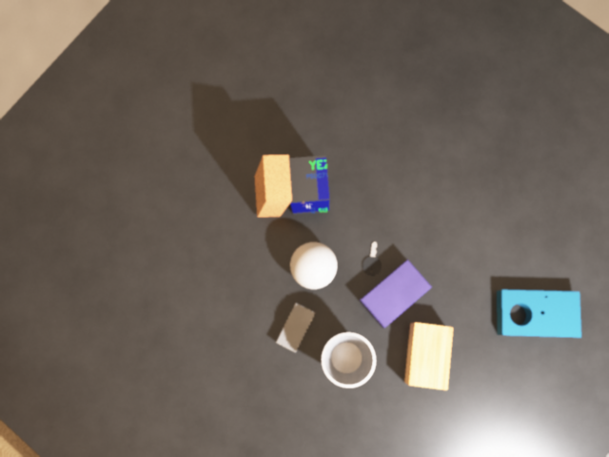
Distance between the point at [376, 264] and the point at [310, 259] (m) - 0.115 metres
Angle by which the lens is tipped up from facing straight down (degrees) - 9 degrees
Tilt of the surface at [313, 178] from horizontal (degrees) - 0 degrees
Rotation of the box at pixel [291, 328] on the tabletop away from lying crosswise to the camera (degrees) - 63 degrees
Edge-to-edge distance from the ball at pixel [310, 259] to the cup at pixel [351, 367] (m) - 0.076 metres
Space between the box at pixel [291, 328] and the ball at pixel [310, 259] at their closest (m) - 0.027 metres
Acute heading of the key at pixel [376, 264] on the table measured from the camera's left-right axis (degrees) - 82 degrees
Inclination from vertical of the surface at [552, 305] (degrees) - 90 degrees
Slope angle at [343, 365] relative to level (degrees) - 0 degrees
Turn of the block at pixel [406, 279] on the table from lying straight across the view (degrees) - 40 degrees
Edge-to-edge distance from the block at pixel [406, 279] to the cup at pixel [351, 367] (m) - 0.038 metres
